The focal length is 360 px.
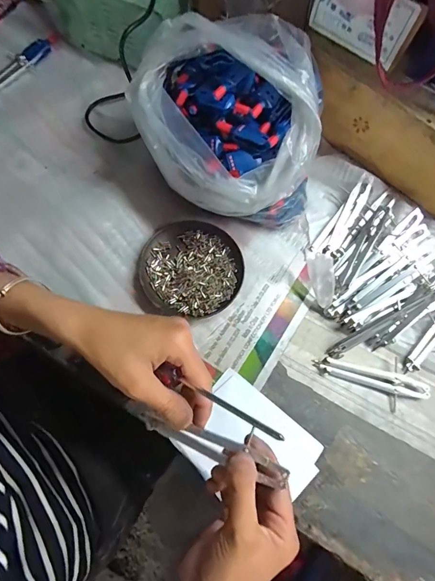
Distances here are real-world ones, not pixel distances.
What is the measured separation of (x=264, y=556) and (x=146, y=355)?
6.37 inches

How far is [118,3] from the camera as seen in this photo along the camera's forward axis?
17.15 inches

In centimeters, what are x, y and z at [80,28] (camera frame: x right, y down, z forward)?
(-18.4, -35.3, 48.7)

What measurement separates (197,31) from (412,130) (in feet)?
0.842

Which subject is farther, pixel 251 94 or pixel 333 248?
pixel 333 248

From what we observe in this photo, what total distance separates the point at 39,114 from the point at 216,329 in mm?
368

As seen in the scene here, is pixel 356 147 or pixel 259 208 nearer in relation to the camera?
pixel 259 208

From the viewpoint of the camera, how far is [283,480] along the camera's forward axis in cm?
26.2

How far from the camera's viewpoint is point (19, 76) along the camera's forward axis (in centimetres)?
49.1

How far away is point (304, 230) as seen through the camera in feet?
1.472

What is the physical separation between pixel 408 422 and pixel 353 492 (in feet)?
0.319

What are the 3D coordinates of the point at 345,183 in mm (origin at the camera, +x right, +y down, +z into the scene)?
(166, -137, 458)

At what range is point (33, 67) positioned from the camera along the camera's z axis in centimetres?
49.6

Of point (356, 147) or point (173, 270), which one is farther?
point (356, 147)

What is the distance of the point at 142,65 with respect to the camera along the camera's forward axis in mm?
378

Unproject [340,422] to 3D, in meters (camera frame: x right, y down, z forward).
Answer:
(0.134, 0.143, 0.382)

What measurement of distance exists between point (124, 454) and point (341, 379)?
1.020 ft

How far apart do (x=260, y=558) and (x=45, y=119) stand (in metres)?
0.537

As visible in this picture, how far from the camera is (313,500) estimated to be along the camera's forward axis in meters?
0.355

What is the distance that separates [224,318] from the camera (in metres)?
0.410

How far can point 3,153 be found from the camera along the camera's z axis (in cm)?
45.7
